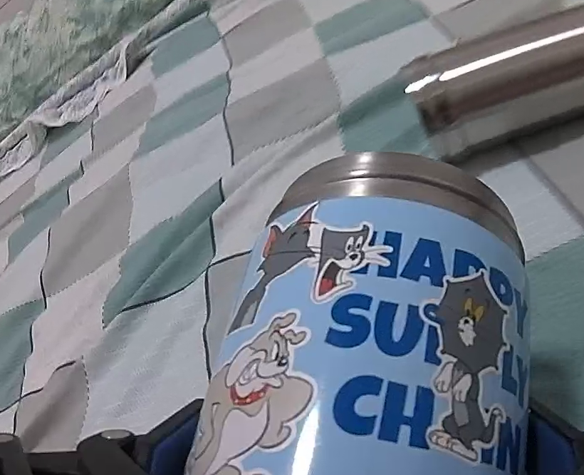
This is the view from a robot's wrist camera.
How far does the point at x=410, y=128 lie from the point of view of this shot? Give it in centimetres.
Answer:
34.0 cm
What depth would a depth sensor at the camera report for the light-blue cartoon-printed cup at x=388, y=368? Give it in centimetres.
Answer:
9.8 cm
Let me know the depth of the point at x=399, y=11. Give it in centimetres.
Answer:
47.8 cm
Along the viewing direction, how far away is the point at x=199, y=93? Give it in centimetres.
Answer:
55.2 cm
What is the Euclidean distance between the light-blue cartoon-printed cup at x=388, y=368 and the point at x=199, y=93? Give it in centimetres.
Answer:
50.2 cm
Say which is more distant from the camera: the point at x=181, y=357 or the point at x=64, y=323.
Answer:
The point at x=64, y=323
Can you tell if the point at x=521, y=172 is closer to the camera than the point at x=27, y=209? Reply YES or NO.
Answer:
YES
